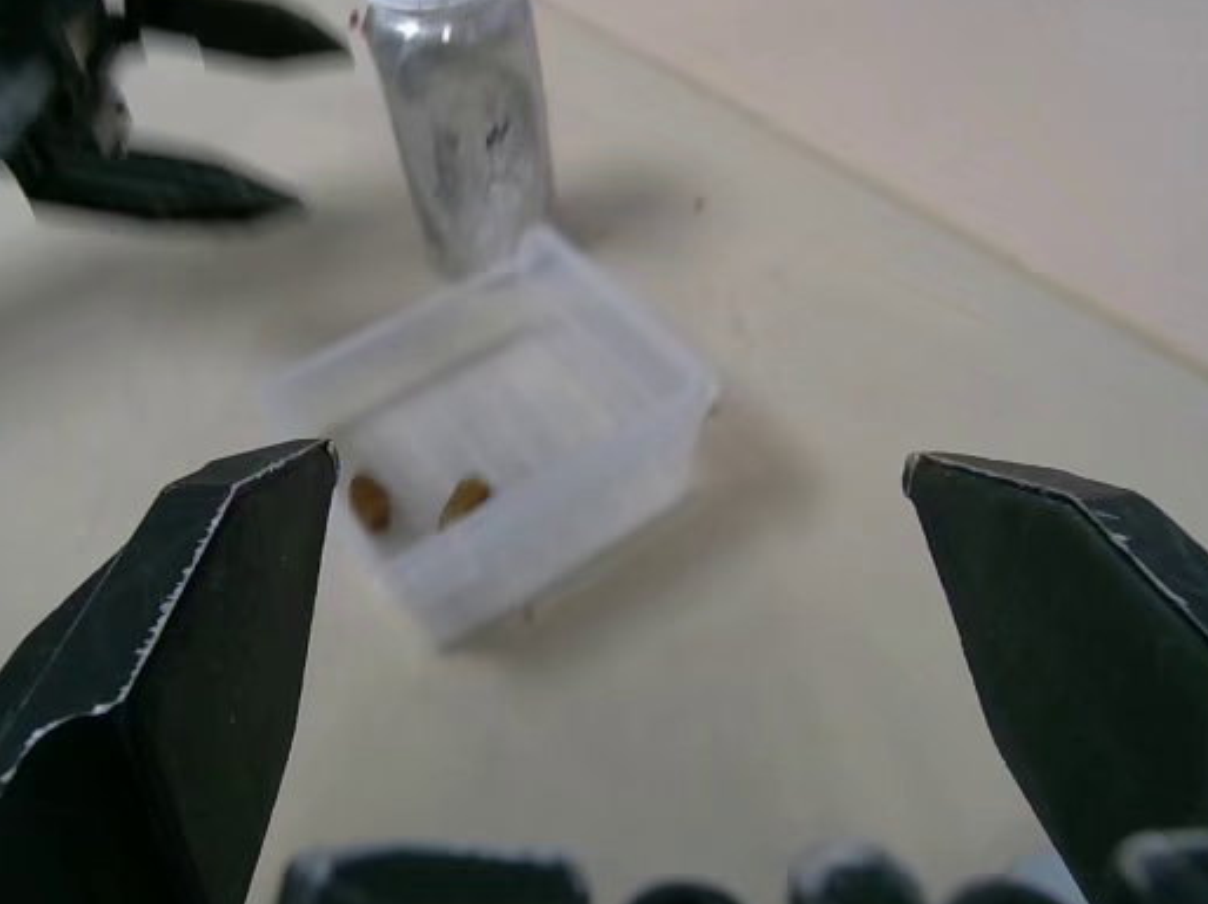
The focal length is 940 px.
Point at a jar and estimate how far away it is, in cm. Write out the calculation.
Pixel: (459, 99)
Edges: (391, 119), (542, 75)
Size in pixels = √((542 - 391)² + (119 - 75)²) = 157 px
True size ≈ 5.2 cm
Depth = focal length × true size / size in pixels = 940 × 5.2 / 157 = 31.1 cm
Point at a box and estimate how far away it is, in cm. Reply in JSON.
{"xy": [494, 421], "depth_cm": 28.8}
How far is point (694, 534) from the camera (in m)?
0.25
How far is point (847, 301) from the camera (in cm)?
30.3
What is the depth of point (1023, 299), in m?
0.29
